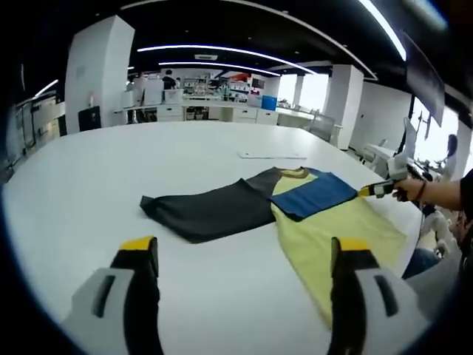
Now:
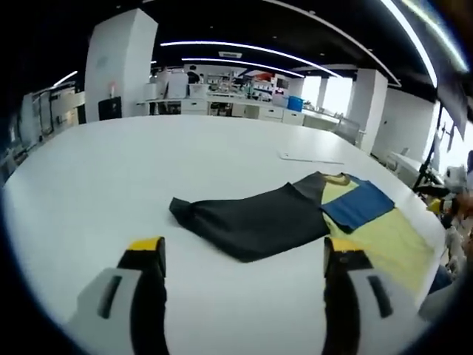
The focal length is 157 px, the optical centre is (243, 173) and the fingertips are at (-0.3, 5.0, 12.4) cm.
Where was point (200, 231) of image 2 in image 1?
[162, 221]
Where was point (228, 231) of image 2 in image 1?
[183, 220]
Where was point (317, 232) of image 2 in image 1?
[263, 220]
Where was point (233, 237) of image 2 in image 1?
[188, 225]
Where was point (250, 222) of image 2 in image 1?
[202, 212]
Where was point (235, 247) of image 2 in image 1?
[188, 232]
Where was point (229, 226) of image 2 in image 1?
[184, 216]
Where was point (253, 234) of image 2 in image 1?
[205, 222]
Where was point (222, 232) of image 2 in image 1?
[179, 221]
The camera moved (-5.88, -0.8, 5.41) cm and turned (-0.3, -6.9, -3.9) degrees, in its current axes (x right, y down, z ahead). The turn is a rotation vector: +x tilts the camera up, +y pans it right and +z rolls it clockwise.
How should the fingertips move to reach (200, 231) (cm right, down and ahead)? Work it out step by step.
Match in image 1: (162, 221)
Lens distortion: too large to triangulate
Depth by eye: about 20.8 cm
Right of the camera: about -6.1 cm
Down from the camera: about 8.3 cm
From the fingertips = (right, down, depth) - fingertips = (-6.1, 8.3, 20.8) - (-0.3, 5.0, 12.4) = (-5.8, 3.3, 8.4) cm
Would the fingertips close on that exact spot? no
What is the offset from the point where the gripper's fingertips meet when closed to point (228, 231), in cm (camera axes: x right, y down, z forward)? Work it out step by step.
Match in image 1: (183, 220)
Lens distortion: too large to triangulate
Depth by eye: about 21.1 cm
Right of the camera: about -2.0 cm
Down from the camera: about 8.2 cm
From the fingertips = (right, down, depth) - fingertips = (-2.0, 8.2, 21.1) - (-0.3, 5.0, 12.4) = (-1.7, 3.2, 8.7) cm
Would the fingertips close on that exact spot? no
